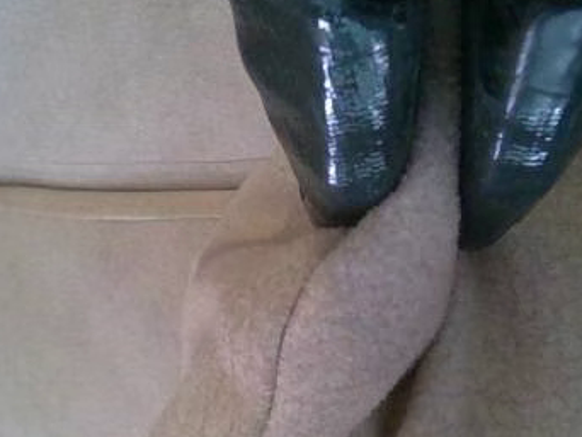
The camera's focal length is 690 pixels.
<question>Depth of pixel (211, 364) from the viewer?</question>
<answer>9.1 centimetres</answer>
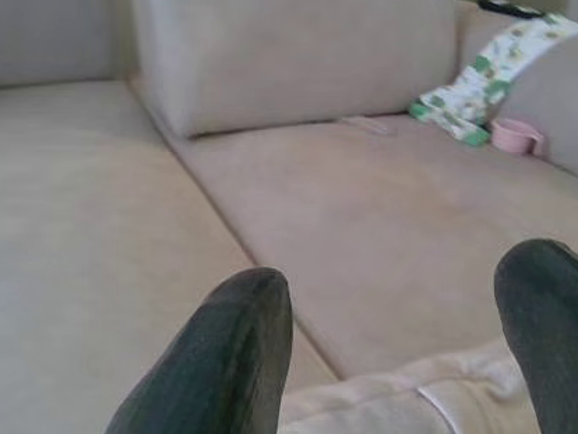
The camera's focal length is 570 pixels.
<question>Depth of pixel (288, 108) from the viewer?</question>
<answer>96.0 centimetres</answer>
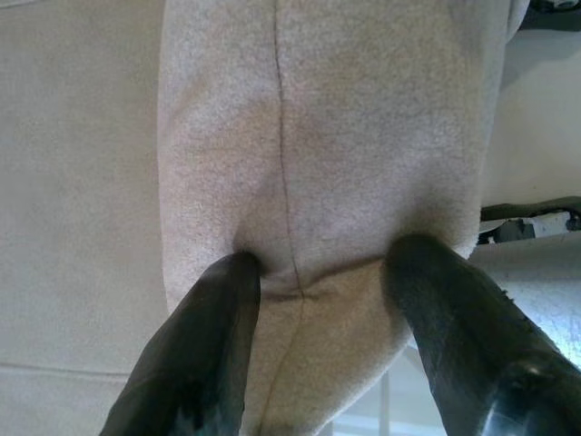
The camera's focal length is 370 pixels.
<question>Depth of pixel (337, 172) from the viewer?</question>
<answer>8.7 centimetres</answer>
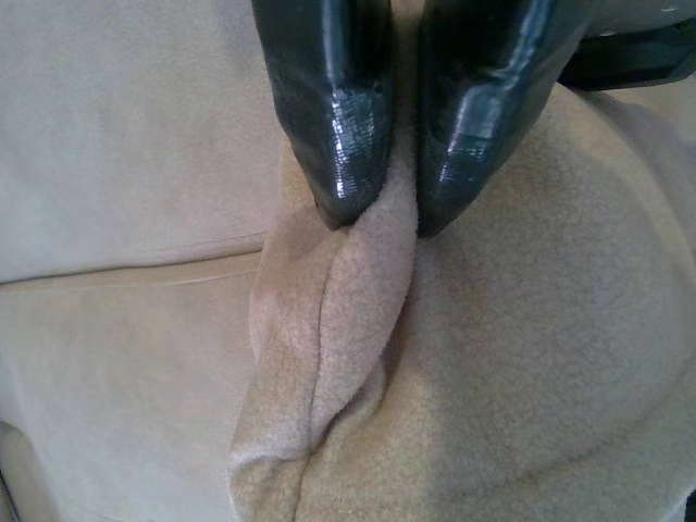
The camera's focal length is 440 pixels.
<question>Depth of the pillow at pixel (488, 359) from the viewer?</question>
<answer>9.2 centimetres</answer>
